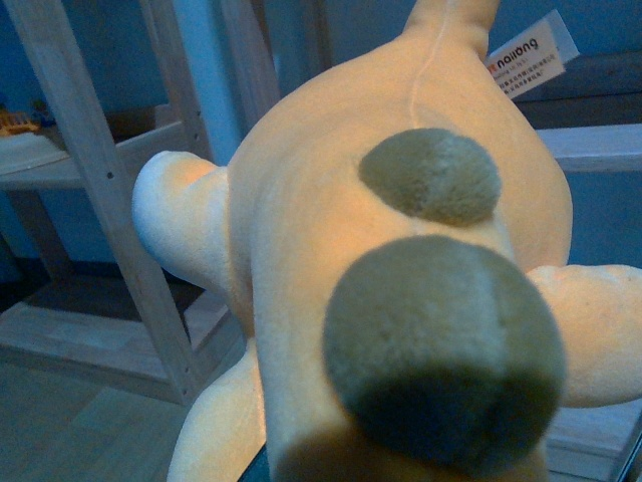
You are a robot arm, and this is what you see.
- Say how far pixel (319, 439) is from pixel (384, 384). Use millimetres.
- 16 millimetres
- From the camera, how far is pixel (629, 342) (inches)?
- 4.1 inches
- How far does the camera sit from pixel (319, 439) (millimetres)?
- 67 millimetres
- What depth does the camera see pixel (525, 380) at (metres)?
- 0.061 metres
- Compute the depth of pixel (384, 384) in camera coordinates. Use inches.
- 2.4 inches
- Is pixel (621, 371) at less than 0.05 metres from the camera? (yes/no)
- no
